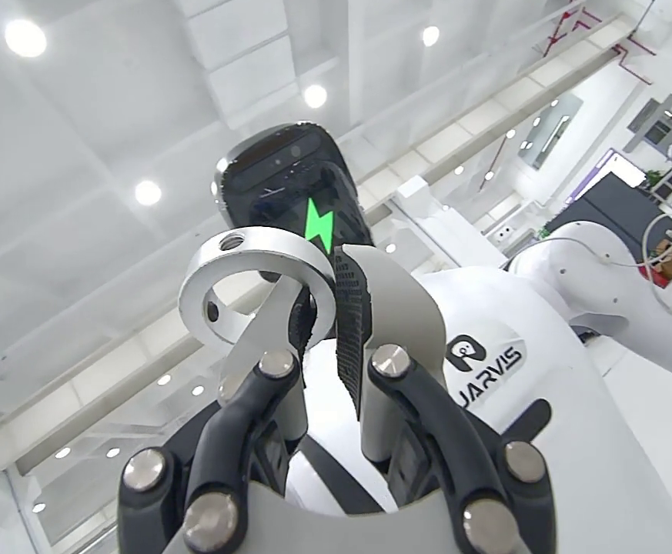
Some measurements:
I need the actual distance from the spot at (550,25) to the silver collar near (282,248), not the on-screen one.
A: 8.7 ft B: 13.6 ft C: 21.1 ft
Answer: C
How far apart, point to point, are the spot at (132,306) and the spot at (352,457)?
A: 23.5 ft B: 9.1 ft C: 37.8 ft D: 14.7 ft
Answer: D
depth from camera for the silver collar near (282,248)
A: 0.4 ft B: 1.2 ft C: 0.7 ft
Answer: A
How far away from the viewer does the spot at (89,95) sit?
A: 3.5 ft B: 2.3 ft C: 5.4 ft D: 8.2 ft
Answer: D
